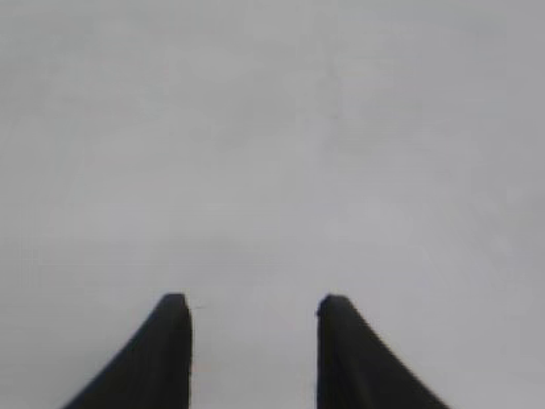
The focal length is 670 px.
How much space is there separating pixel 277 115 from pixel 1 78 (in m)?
0.18

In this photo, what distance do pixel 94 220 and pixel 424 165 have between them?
0.628 feet

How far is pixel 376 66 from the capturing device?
17.59 inches

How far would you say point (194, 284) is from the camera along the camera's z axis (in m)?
0.35

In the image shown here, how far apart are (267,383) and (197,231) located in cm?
9.1

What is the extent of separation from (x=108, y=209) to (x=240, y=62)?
138 millimetres

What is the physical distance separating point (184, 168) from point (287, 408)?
0.15m

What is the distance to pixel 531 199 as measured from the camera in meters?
0.39

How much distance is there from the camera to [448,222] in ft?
1.24

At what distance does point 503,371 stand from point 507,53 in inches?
9.09

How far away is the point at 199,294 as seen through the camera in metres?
0.34

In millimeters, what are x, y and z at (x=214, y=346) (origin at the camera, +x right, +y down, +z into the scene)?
(-28, 68, 328)

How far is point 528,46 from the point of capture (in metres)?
0.47

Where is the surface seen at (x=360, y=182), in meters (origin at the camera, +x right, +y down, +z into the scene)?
(0.051, -0.013, 0.390)

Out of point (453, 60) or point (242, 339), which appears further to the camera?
point (453, 60)

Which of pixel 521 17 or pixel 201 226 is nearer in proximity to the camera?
pixel 201 226

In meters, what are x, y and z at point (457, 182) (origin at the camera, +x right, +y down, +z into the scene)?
(0.106, -0.013, 0.393)

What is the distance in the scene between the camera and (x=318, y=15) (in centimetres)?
47.2

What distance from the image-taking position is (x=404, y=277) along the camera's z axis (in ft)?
1.17

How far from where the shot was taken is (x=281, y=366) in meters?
0.32
